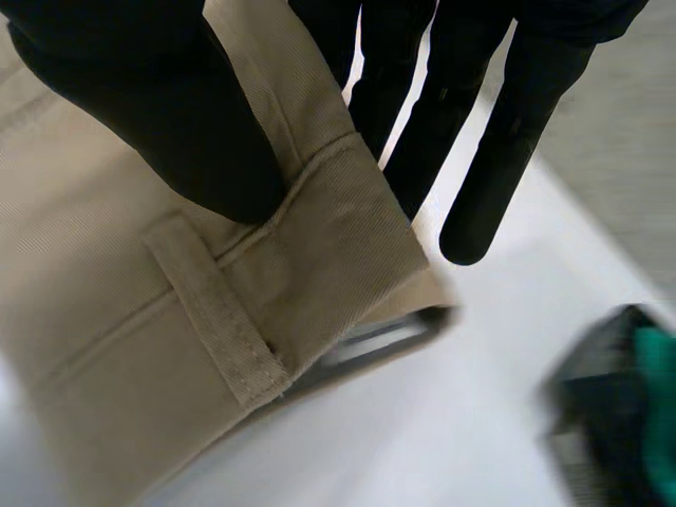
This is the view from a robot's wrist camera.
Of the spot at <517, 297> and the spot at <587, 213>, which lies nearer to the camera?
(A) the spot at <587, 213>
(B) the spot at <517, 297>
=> B
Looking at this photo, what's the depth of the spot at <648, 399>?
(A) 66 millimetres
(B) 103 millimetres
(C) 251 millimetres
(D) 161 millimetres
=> C
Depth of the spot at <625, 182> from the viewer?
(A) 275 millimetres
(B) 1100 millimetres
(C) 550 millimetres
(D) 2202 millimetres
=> C
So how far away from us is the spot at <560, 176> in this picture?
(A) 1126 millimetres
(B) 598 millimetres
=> B
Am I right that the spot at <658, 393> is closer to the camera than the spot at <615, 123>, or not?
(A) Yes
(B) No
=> A
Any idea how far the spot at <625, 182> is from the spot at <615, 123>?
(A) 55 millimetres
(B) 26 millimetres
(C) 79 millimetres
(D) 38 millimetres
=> C
